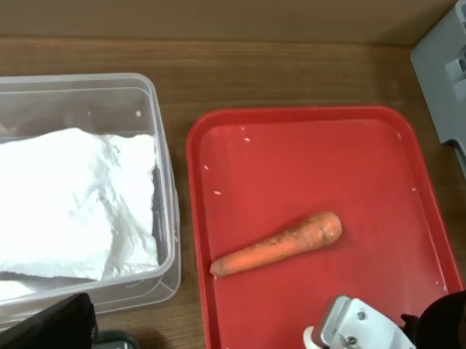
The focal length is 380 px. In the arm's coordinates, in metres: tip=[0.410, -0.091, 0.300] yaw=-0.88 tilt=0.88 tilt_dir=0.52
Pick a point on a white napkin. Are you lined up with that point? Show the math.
White napkin: at (62, 220)
Going straight down, the gripper lands at: (214, 332)
Gap right in the picture ≈ -0.141 m
Gap up in the picture ≈ 0.087 m
Picture right, in the arm's axes = (cos(yaw), sin(yaw)) = (cos(-0.88), sin(-0.88)) = (0.637, -0.771)
Picture up, in the arm's axes = (-sin(yaw), cos(yaw)) = (0.771, 0.637)
Move = gap right × picture right + gap up × picture up = -0.141 × (0.637, -0.771) + 0.087 × (0.771, 0.637) = (-0.023, 0.164) m
New position = tip + move = (0.410, -0.091) + (-0.023, 0.164) = (0.387, 0.073) m
Length of the move = √((-0.023)² + 0.164²) = 0.166 m
Lined up (within 0.02 m)? 0.166 ≥ 0.02, so no
